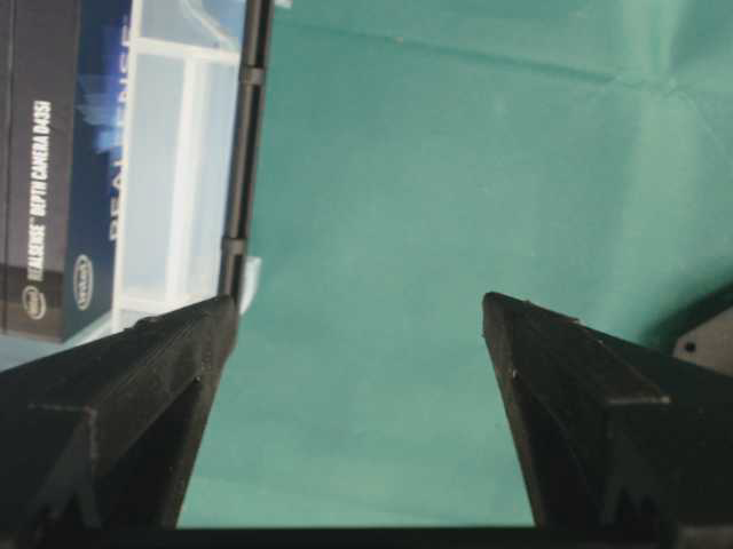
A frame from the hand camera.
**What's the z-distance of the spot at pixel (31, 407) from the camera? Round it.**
Somewhere near 4 in.

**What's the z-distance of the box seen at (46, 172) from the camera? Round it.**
Somewhere near 10 in.

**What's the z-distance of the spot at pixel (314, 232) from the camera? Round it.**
Somewhere near 15 in.

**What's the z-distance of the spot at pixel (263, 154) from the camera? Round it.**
Somewhere near 14 in.

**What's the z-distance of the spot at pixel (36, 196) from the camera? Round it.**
Somewhere near 10 in.

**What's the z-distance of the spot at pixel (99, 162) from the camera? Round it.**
Somewhere near 10 in.

